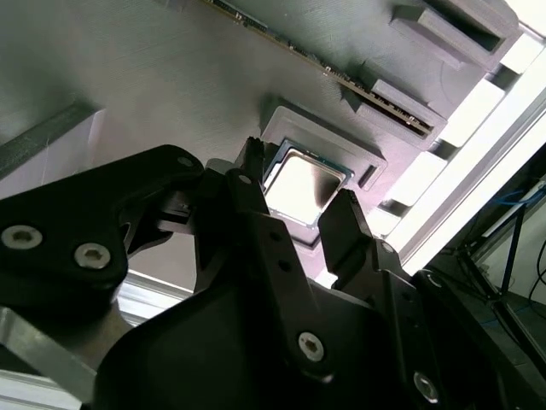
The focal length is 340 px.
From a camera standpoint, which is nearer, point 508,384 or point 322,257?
point 508,384

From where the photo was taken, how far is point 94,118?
0.151 m

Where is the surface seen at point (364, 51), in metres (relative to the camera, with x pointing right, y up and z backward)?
(0.039, 0.063, -0.140)

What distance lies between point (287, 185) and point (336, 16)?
7.3cm

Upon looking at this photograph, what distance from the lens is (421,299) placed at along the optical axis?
0.097m

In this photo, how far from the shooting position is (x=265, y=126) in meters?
0.147

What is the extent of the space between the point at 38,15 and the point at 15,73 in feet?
0.094

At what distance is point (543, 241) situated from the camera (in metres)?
1.119

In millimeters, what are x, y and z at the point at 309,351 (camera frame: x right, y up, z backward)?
(7, -28, -63)

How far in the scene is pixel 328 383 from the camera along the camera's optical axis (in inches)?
2.40

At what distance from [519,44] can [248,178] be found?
13.4 cm

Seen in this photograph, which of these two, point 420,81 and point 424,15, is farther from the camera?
point 420,81

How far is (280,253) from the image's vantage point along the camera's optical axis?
8.4cm

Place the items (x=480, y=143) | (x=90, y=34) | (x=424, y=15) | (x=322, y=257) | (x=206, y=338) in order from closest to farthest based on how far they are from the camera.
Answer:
1. (x=206, y=338)
2. (x=424, y=15)
3. (x=90, y=34)
4. (x=480, y=143)
5. (x=322, y=257)

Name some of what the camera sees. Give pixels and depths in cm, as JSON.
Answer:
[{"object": "cpu", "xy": [304, 182], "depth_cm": 15.8}]

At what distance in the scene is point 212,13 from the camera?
5.18 inches

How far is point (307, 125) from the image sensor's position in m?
0.146

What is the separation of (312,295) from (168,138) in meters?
0.114
